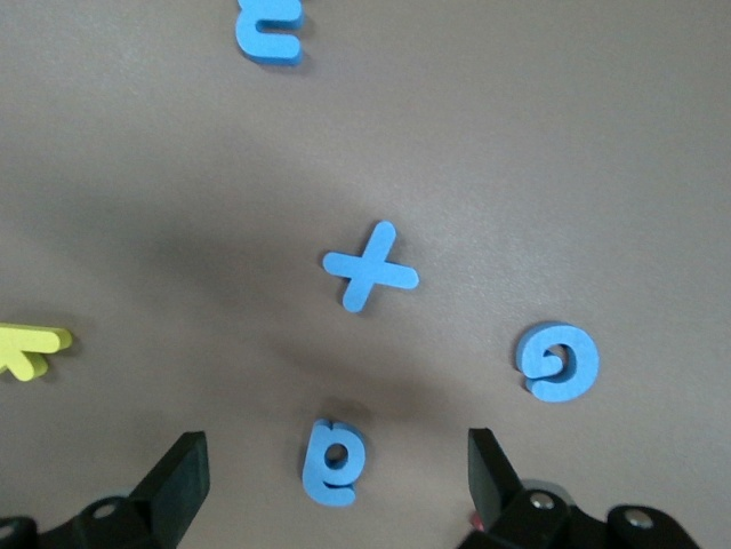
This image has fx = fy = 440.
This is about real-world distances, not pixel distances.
distance pixel [443, 201] and pixel [99, 125]
Answer:
A straight line from pixel [443, 201] to pixel [99, 125] would be 5.5 inches long.
For this image, determine the depth of pixel [99, 125].
Answer:
The distance between the lens and pixel [99, 125] is 6.8 inches.
What's the distance to pixel [33, 394] from the camera position?
Answer:
The distance between the camera and pixel [33, 394] comes out to 7.1 inches.
Roughly how far is pixel [611, 469] from pixel [33, 394] in the actual scene?
Answer:
Pixel [611, 469] and pixel [33, 394] are 9.6 inches apart.
Distance of pixel [443, 201] from the lens?
Answer:
Relative to the camera, pixel [443, 201] sits at a depth of 7.0 inches.
How far off is pixel [611, 469] from whoever took this picture?
Answer:
Along the camera's viewing axis, pixel [611, 469] is 7.4 inches out.
